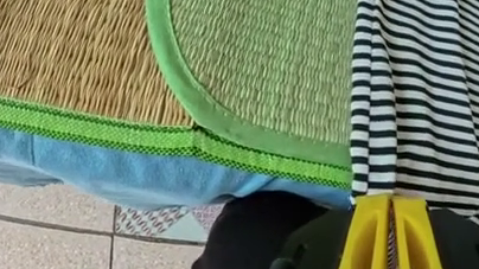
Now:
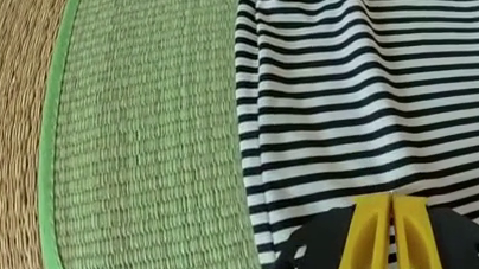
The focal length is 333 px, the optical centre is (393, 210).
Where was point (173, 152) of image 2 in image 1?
out of view
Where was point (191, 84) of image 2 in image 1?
out of view
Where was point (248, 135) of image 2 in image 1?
out of view
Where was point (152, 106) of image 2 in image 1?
out of view
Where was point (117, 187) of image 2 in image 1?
out of view
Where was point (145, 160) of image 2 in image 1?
out of view
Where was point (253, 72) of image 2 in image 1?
out of view
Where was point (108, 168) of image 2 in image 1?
out of view
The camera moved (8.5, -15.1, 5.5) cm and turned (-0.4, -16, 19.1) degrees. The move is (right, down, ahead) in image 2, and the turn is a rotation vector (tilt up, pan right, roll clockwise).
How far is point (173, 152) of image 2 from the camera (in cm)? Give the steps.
Match in image 1: out of view, so can't triangulate
Estimated depth ~ 20.3 cm
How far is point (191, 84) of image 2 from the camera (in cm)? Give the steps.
Match in image 1: out of view, so can't triangulate
Estimated depth ~ 21.2 cm
